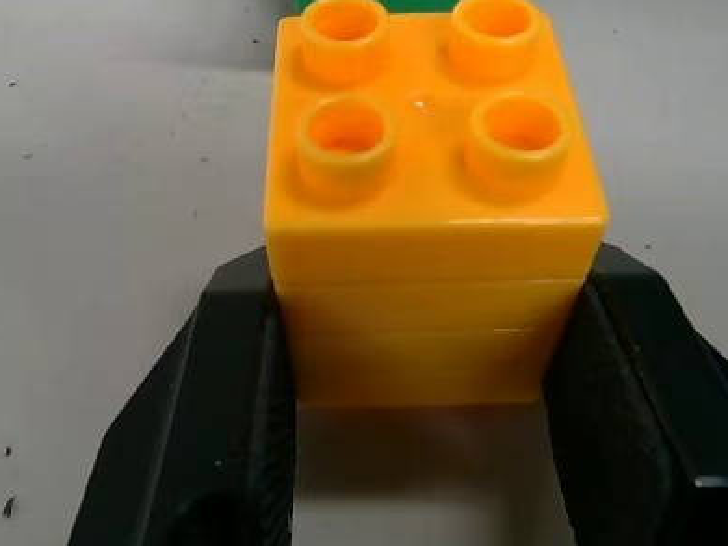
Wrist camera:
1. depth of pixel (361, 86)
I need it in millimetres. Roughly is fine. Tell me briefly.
I'd say 81 mm.
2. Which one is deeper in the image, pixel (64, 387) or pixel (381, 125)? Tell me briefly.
Pixel (64, 387).
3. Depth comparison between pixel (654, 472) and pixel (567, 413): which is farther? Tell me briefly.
Farther: pixel (567, 413)
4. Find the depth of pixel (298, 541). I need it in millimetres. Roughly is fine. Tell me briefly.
Depth: 82 mm.
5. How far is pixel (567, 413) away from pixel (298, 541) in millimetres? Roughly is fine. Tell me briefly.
I'd say 34 mm.
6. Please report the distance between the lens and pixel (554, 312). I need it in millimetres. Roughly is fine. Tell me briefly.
It's about 81 mm away.
